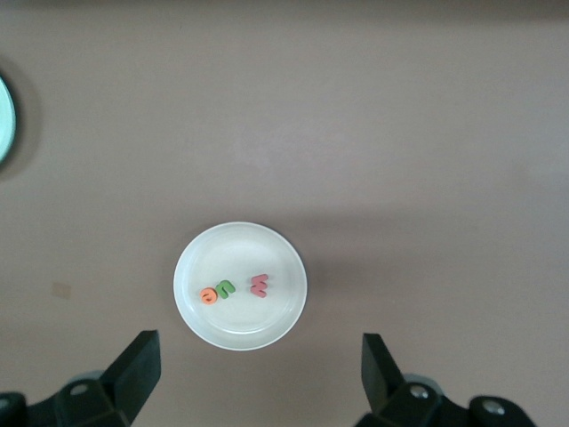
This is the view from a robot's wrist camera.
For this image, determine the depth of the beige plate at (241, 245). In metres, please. About 0.53 m.
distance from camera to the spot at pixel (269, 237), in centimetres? About 52 cm.
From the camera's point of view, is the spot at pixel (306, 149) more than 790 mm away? No.
